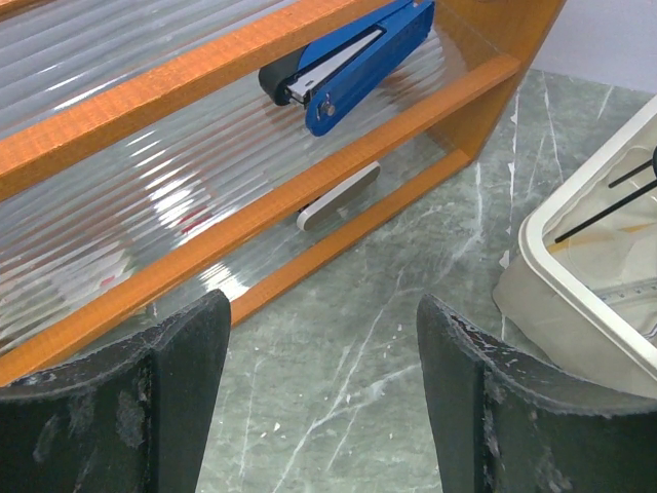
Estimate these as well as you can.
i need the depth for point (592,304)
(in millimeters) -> About 289 millimeters.
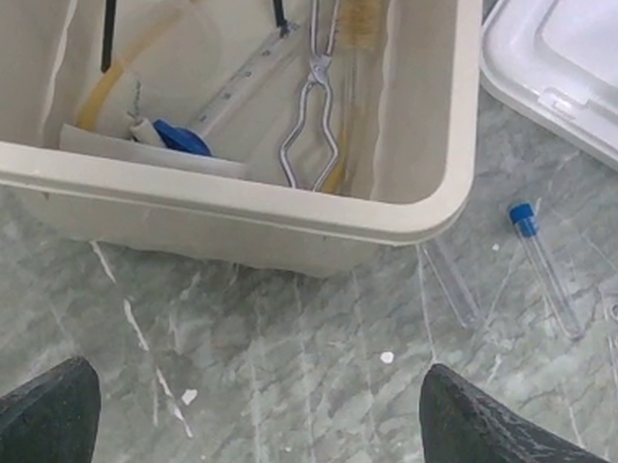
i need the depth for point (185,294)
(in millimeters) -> About 391 millimeters.
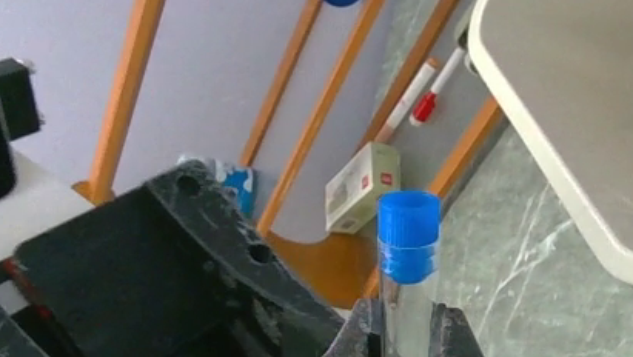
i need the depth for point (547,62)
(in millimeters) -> About 357 millimeters.
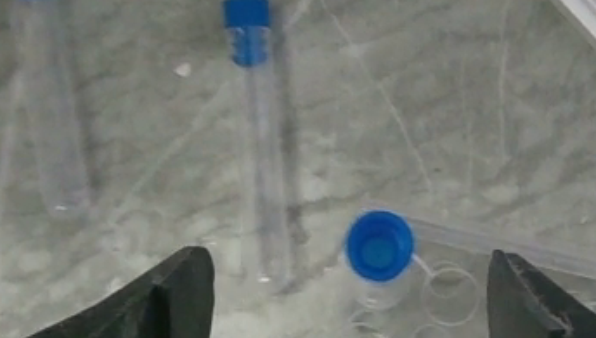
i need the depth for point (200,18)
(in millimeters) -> About 228 millimeters.
